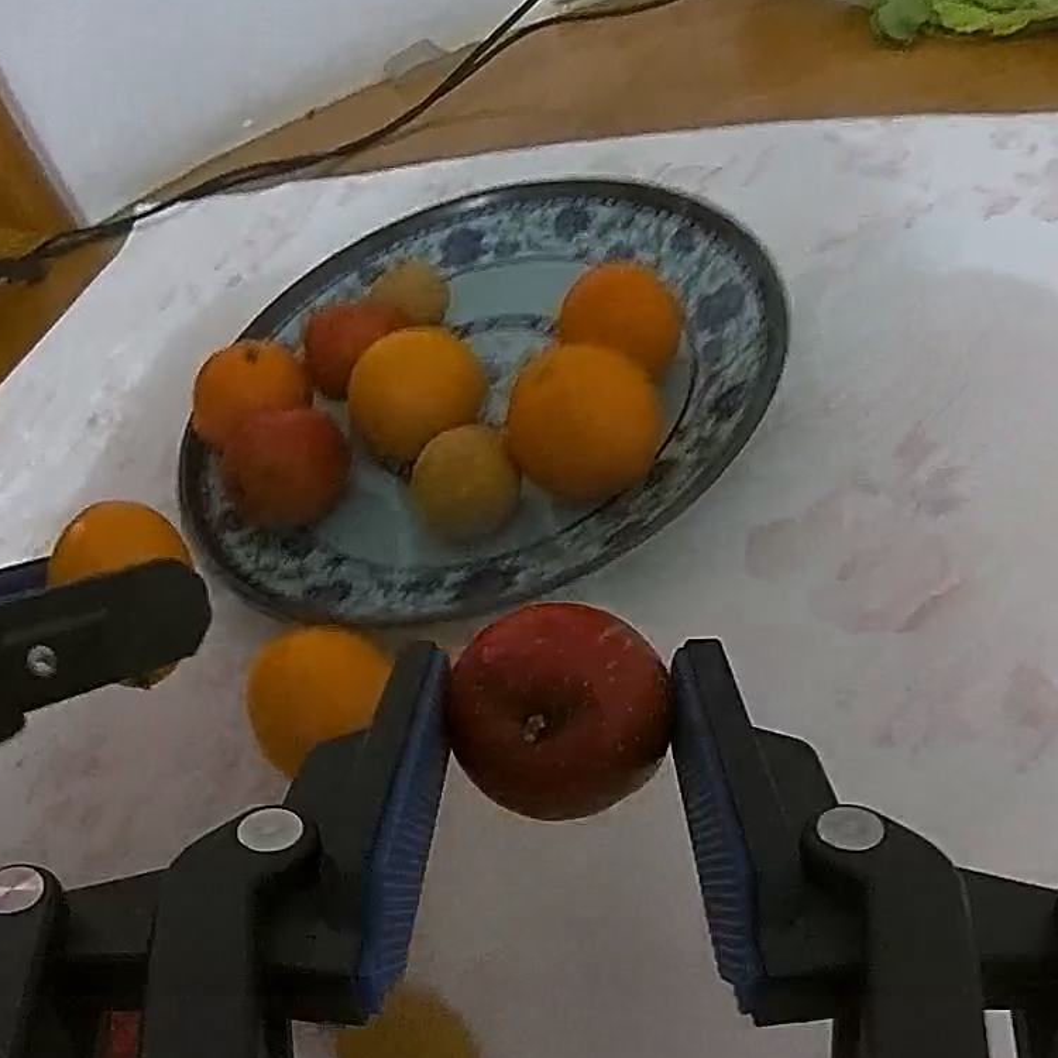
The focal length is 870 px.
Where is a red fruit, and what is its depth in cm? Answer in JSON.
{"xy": [285, 466], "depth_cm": 20.6}
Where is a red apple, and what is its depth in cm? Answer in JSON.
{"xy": [560, 720], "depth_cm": 10.6}
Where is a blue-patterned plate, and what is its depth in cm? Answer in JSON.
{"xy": [512, 248], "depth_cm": 28.6}
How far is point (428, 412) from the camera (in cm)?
21.1
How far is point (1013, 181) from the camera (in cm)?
25.6
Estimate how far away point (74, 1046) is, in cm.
5.7
